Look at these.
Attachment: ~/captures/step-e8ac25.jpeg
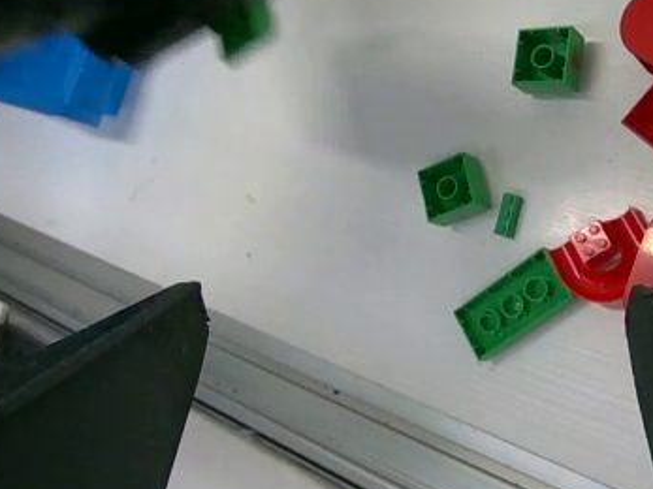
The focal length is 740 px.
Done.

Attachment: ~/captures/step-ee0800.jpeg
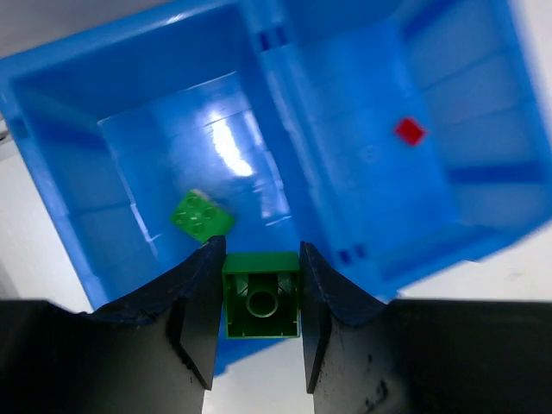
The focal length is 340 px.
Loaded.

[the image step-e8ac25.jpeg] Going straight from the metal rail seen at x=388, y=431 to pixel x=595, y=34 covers 25.7cm.
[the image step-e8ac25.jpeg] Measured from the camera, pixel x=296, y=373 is 49.3cm away.
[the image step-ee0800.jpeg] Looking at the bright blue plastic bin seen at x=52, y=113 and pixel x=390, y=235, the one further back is pixel x=390, y=235.
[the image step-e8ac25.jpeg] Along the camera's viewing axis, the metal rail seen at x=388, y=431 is 44.3cm out.
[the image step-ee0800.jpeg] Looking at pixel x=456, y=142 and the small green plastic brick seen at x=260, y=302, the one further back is pixel x=456, y=142.
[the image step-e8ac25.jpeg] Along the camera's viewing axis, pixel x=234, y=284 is 53.4cm out.
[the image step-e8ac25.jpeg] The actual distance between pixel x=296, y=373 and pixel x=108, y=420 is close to 38.4cm.
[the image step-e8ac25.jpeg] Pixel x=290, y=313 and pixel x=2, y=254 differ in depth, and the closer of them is pixel x=290, y=313.
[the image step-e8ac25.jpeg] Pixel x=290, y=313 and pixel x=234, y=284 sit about 5.7cm from each other.
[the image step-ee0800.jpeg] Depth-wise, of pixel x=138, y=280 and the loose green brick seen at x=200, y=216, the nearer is pixel x=138, y=280.
